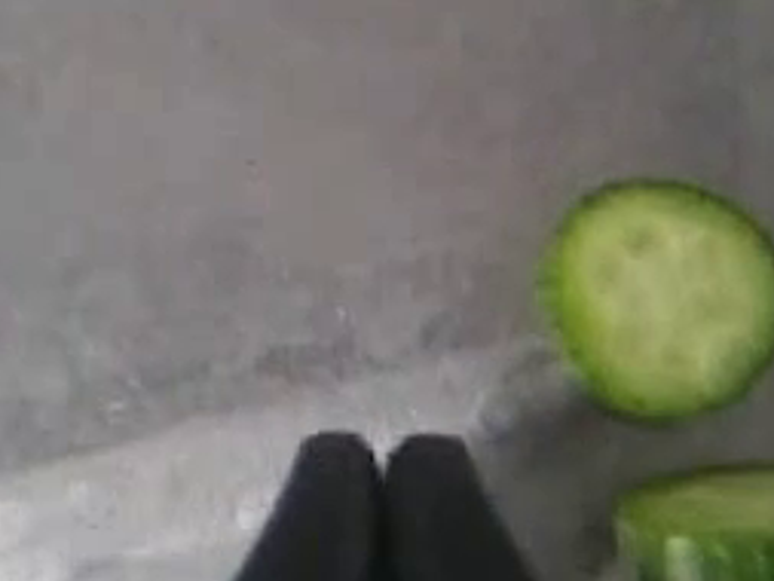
Width across the vegetable at (662, 288), please.
A) 1.2 centimeters
B) 2.3 centimeters

B)

